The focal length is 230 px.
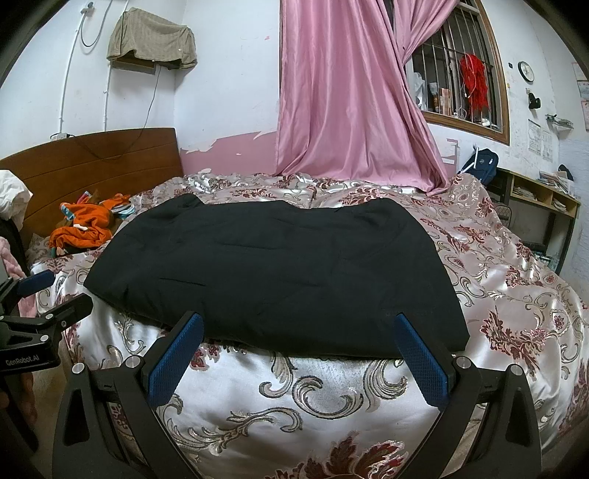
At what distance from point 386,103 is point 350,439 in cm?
158.5

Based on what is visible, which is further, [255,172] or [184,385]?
[255,172]

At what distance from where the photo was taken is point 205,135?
1536 millimetres

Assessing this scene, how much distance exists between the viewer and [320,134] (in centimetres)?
130.1

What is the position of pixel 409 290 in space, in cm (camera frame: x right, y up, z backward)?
(11.8, -4.3, -21.2)

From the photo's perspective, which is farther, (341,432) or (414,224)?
(414,224)

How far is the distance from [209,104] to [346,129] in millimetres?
1095

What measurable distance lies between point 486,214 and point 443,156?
707 mm

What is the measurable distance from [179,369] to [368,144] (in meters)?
1.509

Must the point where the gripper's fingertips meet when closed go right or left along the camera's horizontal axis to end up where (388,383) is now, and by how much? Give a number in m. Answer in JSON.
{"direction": "right", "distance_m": 0.097}

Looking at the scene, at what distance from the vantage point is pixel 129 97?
1.018 meters

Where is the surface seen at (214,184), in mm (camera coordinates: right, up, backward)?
(-502, 404, -1319)

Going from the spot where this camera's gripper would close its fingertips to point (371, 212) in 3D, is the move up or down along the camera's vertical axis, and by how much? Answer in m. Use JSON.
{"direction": "up", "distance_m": 0.099}

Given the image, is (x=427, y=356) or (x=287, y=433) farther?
(x=287, y=433)

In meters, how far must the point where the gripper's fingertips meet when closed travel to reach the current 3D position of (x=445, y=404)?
0.094

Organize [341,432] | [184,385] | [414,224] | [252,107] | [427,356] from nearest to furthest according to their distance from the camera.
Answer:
[427,356] → [341,432] → [184,385] → [414,224] → [252,107]

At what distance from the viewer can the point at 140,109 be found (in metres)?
1.180

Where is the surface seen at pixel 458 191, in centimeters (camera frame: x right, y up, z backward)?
(97.1, 34.1, -106.7)

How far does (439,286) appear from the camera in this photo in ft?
0.711

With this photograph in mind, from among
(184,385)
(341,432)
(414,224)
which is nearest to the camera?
(341,432)

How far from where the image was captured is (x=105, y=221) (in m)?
0.660

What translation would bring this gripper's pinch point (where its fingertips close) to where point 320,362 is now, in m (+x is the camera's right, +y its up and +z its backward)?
(0.027, -0.088, -0.099)

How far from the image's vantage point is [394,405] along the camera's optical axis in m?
0.178

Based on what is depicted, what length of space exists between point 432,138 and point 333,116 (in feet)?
2.182

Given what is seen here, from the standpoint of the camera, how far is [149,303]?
0.587 feet

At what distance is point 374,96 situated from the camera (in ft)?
3.750

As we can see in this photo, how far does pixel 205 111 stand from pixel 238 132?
387 millimetres
